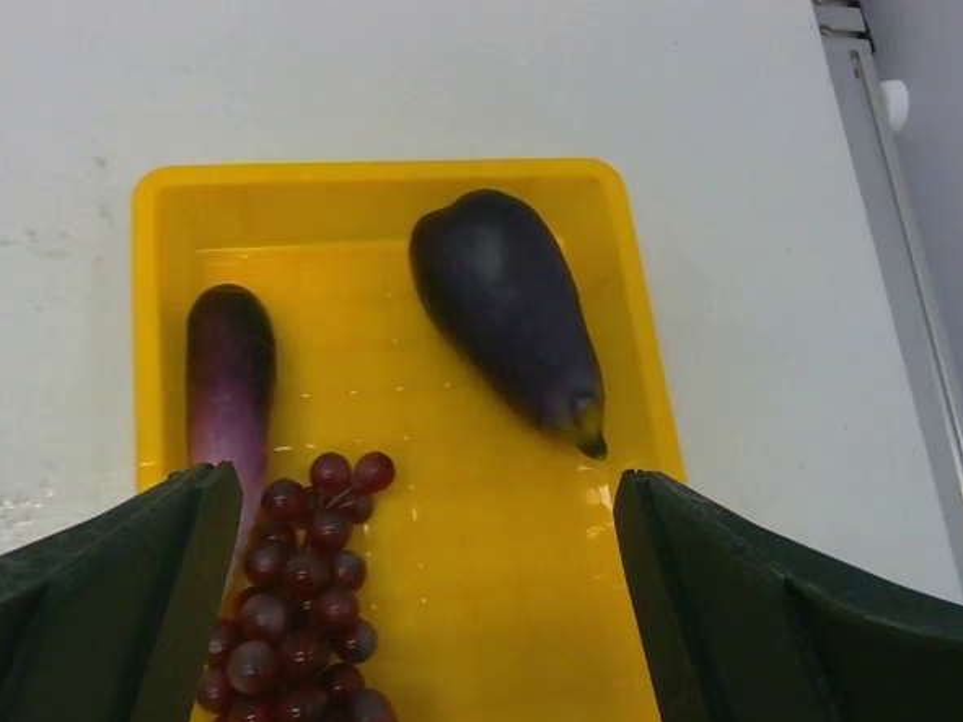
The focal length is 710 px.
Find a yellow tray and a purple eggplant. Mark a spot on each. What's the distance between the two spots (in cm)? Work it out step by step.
Yellow tray: pixel (507, 664), depth ≈ 35.5 cm
Purple eggplant: pixel (492, 277), depth ≈ 33.7 cm
Difference across the image ≈ 19.1 cm
Depth difference = 35.5 - 33.7 = 1.8 cm
Total distance = sqrt(difference across the image^2 + depth difference^2) = sqrt(19.1^2 + 1.8^2) = 19.2 cm
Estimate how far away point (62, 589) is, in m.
0.081
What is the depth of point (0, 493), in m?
0.342
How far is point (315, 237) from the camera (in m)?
0.393
